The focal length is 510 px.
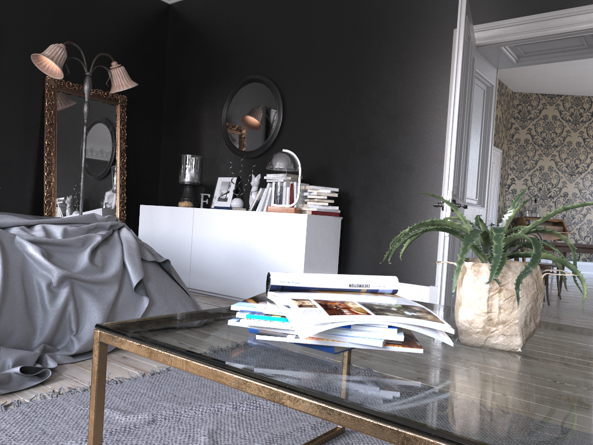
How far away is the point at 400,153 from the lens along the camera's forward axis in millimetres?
4653

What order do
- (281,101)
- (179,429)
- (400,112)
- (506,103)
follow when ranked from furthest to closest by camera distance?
(506,103) → (281,101) → (400,112) → (179,429)

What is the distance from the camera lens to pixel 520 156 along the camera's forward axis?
1117 centimetres

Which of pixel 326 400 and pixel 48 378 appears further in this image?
pixel 48 378

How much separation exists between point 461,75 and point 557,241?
9.16m

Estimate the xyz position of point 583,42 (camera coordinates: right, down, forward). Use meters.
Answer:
(2.29, -1.52, 4.09)

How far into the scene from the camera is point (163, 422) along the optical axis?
2000mm

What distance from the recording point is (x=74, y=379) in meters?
2.44

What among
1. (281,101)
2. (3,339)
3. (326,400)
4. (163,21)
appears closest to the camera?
(326,400)

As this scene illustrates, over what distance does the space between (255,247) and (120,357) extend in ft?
6.97

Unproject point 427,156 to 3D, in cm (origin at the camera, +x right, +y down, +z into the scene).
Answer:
(114, -67, 450)

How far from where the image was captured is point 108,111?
6054 millimetres

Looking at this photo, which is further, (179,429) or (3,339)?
(3,339)

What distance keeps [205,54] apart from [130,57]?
93cm

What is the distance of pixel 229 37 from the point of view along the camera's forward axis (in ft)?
19.8

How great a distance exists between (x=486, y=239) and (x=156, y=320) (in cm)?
79

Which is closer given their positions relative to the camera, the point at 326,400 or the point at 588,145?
the point at 326,400

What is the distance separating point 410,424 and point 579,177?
1211 cm

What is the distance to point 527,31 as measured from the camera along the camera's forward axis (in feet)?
13.2

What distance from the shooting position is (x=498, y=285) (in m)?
1.07

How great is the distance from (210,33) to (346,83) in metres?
2.16

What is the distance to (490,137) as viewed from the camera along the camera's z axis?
15.7 ft

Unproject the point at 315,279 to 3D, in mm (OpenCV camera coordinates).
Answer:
(43, 107, 1171)
